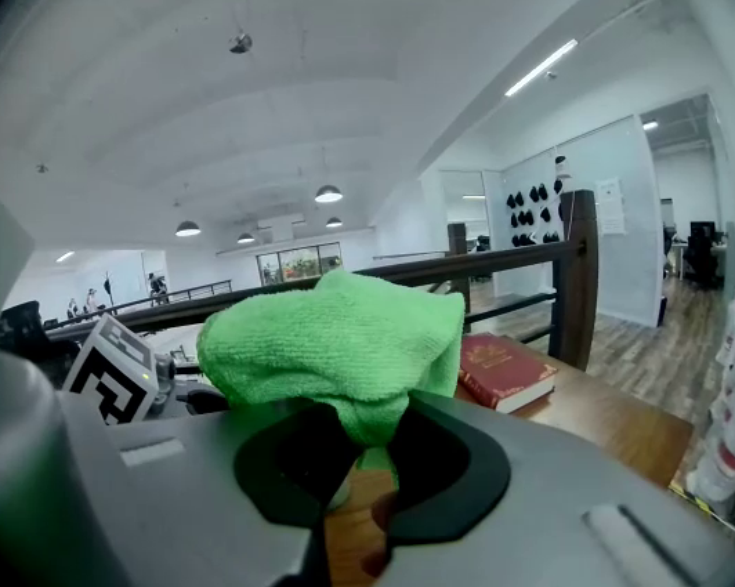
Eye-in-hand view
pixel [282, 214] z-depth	544 cm
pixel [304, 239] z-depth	585 cm
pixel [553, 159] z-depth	196 cm
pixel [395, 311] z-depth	9 cm
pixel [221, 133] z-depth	239 cm
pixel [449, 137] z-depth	166 cm
